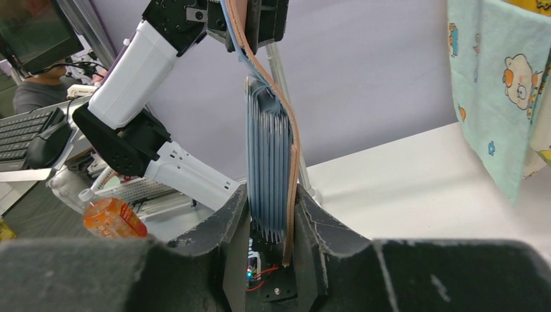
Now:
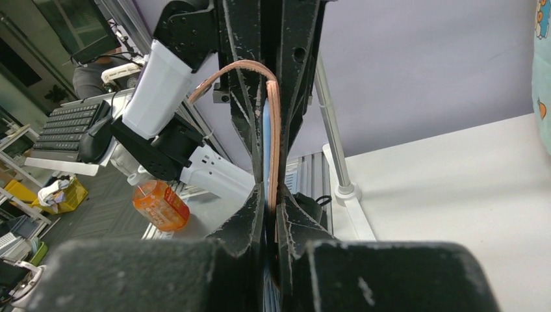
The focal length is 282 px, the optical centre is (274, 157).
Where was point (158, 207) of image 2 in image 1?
[113, 224]
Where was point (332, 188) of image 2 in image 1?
hidden
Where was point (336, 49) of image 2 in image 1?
[292, 65]
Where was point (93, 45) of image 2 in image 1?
[51, 50]
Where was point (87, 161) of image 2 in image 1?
[36, 167]
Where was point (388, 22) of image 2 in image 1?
[336, 42]
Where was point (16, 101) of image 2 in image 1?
out of view
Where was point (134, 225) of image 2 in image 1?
hidden
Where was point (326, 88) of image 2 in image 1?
[286, 92]
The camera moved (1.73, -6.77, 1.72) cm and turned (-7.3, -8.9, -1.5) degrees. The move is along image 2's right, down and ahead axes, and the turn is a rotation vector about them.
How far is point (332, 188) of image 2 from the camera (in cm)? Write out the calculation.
In image 1: hidden, so can't triangulate
Depth ≈ 68.8 cm
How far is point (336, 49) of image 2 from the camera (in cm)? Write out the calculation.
In image 1: (292, 65)
Lens distortion: small
Without the rotation = (292, 65) rotated by (7.3, 8.9, 1.5) degrees = (342, 22)
Parallax in y = 22 − 49 = -27 px
Pixels from centre = 22 − 157 = -135 px
Depth = (focal length × move down − pixels from centre × move ahead) ÷ parallax = (282 × (-6.77) − (-135) × 1.72) ÷ (-27) = (-1909.14 − (-232.2)) ÷ (-27) = -1676.94 ÷ (-27) = 62.1 cm
